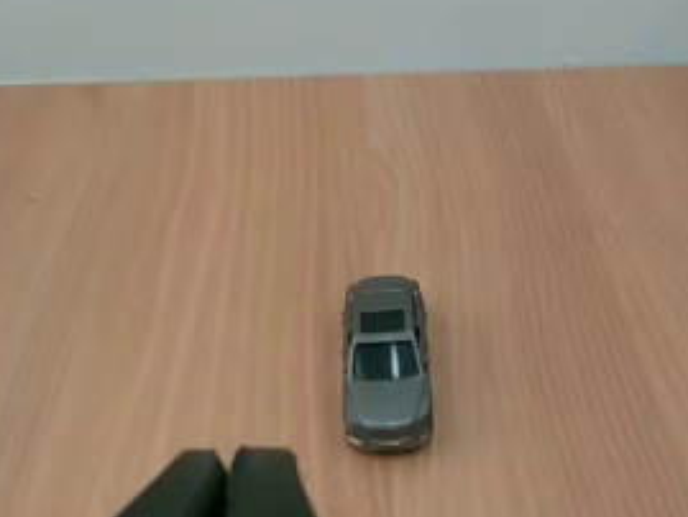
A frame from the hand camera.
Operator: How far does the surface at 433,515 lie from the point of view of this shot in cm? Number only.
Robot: 27.2
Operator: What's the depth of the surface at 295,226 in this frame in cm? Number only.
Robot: 38.0
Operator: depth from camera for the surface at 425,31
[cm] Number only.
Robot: 46.9
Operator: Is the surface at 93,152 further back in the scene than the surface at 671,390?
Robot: Yes
